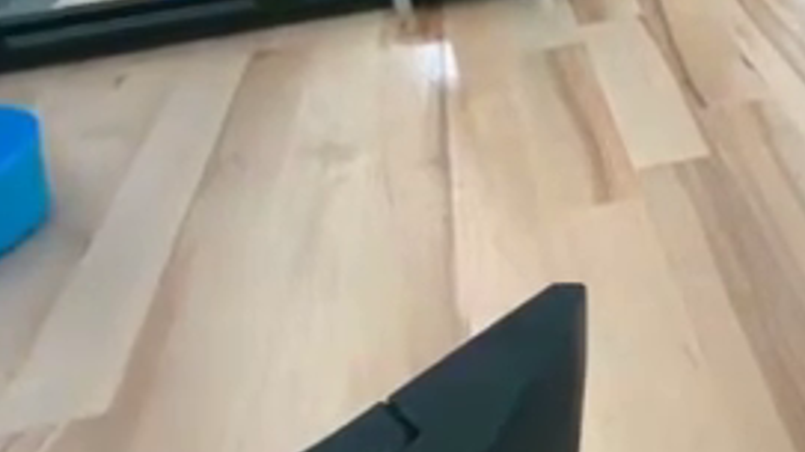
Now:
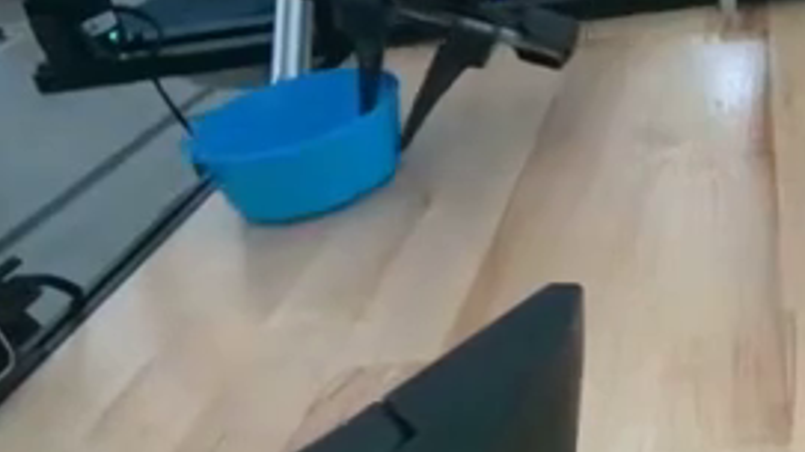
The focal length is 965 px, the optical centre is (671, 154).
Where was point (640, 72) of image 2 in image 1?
[314, 85]
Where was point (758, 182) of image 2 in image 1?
[434, 192]
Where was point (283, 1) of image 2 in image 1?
out of view
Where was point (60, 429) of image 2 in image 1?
out of view
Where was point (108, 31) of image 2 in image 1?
out of view
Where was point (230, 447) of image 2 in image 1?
out of view
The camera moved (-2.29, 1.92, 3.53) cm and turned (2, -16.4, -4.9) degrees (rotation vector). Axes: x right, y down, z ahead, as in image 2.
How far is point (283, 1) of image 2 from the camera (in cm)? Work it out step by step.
In image 1: out of view, so can't triangulate
Depth ≈ 72.5 cm
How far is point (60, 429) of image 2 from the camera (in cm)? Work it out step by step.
In image 1: out of view, so can't triangulate
Depth ≈ 39.1 cm
